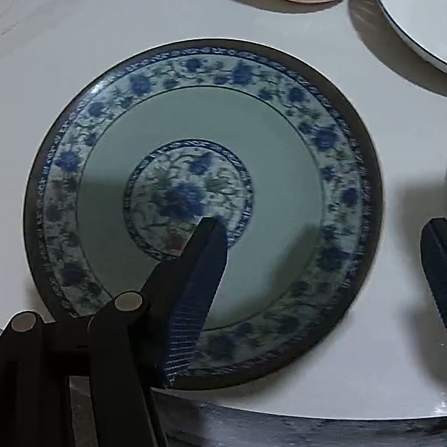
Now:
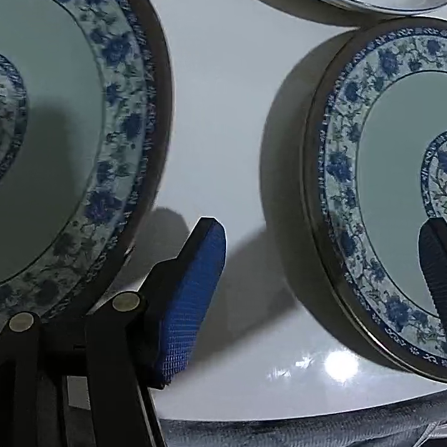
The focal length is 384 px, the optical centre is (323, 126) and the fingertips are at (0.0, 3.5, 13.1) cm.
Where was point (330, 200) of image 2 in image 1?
out of view
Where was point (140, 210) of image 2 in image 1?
[368, 259]
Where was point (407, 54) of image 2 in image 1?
out of view
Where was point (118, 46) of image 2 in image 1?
[326, 136]
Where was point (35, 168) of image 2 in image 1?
[266, 233]
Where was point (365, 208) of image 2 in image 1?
out of view
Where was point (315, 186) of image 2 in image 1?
out of view
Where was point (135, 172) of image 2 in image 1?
[358, 231]
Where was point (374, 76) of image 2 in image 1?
out of view
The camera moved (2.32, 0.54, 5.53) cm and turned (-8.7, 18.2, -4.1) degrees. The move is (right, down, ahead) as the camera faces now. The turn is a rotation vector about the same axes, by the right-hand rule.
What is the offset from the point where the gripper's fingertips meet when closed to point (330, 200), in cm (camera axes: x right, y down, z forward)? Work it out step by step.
Same point in image 1: out of view, so can't triangulate
Depth by eye ≈ 15.0 cm
Right of the camera = (x − centre x) × depth / focal length = (330 − 323) × 15.0 / 384 = 0.3 cm
Down from the camera = (y − centre y) × depth / focal length = (200 − 126) × 15.0 / 384 = 2.9 cm
From the fingertips = (right, down, depth) − fingertips = (0.3, 2.9, 15.0) − (0.0, 3.5, 13.1) = (0.3, -0.6, 1.9) cm
Is that point where the fingertips would close? no
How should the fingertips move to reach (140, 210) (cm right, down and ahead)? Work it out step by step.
Same point in image 1: (368, 259)
Lens distortion: too large to triangulate
Depth by eye ≈ 11.5 cm
Right of the camera ≈ -6.1 cm
Down from the camera ≈ 2.8 cm
From the fingertips = (right, down, depth) − fingertips = (-6.1, 2.8, 11.5) − (0.0, 3.5, 13.1) = (-6.1, -0.7, -1.6) cm
Is that point where the fingertips would close? no
